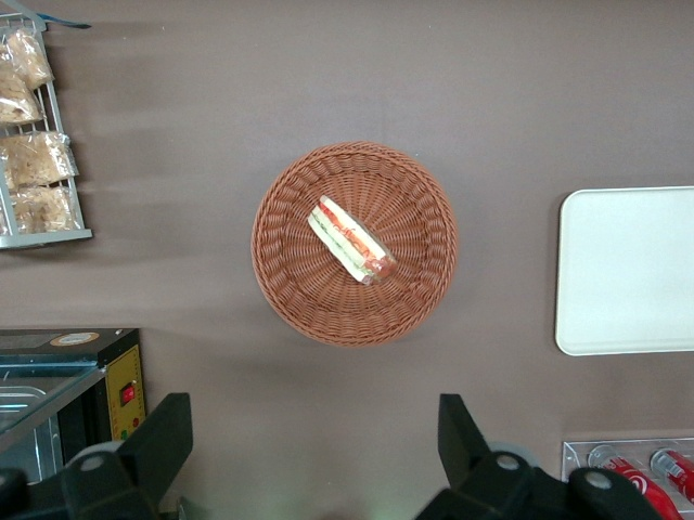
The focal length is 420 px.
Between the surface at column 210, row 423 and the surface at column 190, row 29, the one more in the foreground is the surface at column 190, row 29.
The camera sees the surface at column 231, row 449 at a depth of 0.669 m.
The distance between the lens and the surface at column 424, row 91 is 0.591 m.
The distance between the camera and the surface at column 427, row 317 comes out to 0.603 m.
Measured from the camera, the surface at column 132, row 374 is 0.612 m away.
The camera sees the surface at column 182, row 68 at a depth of 0.578 m.
